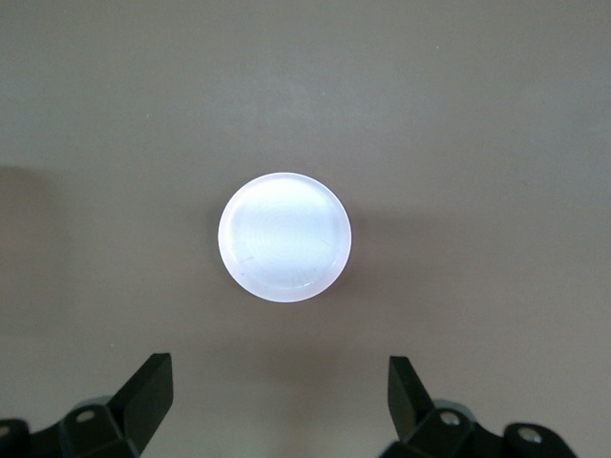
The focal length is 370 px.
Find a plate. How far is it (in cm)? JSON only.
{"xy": [284, 236], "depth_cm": 52.9}
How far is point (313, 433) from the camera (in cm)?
59.2
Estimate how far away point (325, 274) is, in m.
0.533
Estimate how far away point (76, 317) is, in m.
0.559
